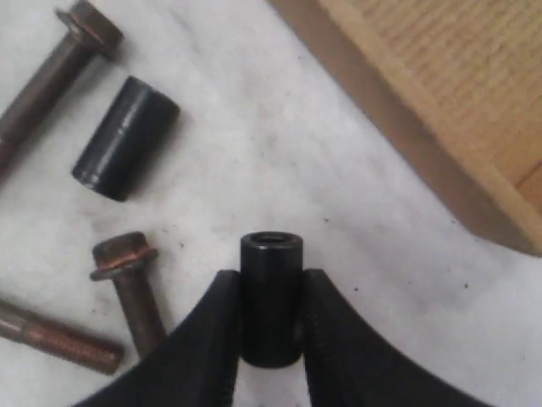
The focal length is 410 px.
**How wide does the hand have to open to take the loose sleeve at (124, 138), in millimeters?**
~16 millimeters

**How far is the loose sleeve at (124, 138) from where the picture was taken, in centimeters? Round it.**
~12 centimeters

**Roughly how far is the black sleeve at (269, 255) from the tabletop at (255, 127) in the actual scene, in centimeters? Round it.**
~5 centimeters

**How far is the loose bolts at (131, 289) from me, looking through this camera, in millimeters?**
~119 millimeters

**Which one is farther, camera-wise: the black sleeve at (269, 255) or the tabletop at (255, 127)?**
The tabletop

